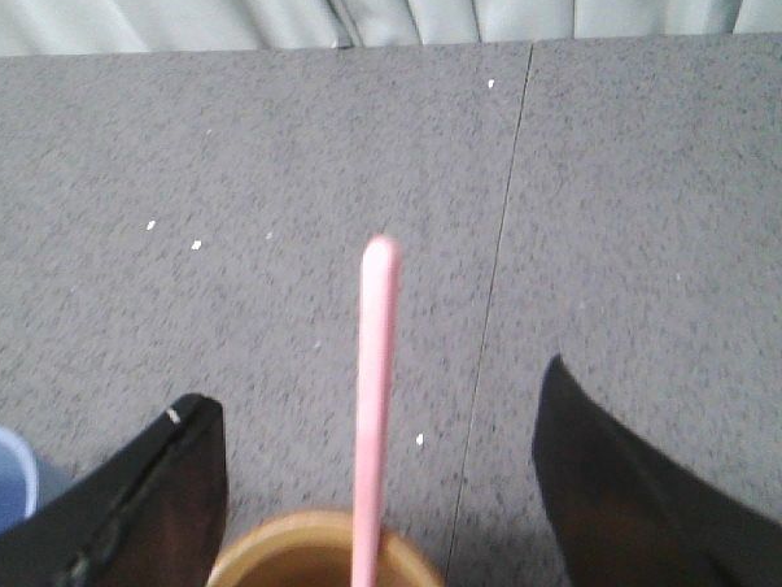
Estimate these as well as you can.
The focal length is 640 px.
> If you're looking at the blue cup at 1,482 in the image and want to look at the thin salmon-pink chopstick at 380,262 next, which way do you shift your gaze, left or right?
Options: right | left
right
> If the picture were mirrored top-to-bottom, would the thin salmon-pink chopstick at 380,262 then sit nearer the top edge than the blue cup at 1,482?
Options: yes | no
no
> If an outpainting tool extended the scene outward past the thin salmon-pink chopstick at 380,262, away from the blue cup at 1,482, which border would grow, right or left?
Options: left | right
right
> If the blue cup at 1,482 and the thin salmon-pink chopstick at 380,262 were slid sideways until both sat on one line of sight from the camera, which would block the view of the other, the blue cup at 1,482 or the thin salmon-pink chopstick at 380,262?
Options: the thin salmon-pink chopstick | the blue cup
the thin salmon-pink chopstick
